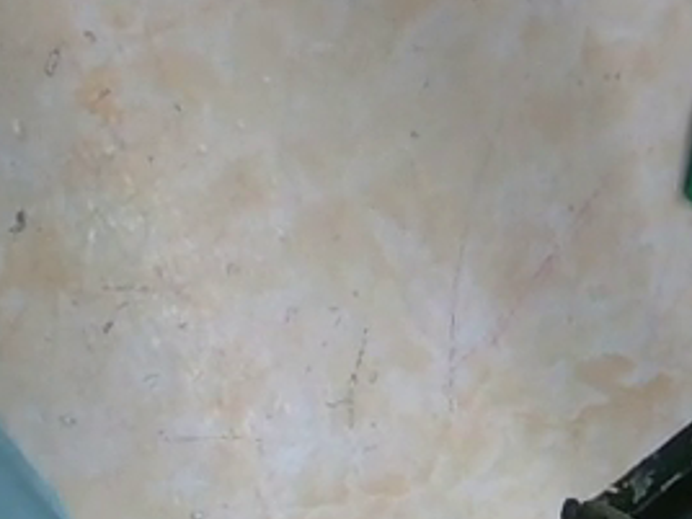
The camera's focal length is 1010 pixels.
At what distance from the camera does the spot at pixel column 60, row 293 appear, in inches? 10.7 in
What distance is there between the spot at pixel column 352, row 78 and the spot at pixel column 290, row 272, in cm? 6.2 cm
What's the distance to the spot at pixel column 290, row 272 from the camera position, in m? 0.310 m
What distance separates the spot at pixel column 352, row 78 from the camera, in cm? 32.0 cm
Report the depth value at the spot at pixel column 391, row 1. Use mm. 326 mm
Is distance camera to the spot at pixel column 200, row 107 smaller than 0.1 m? No
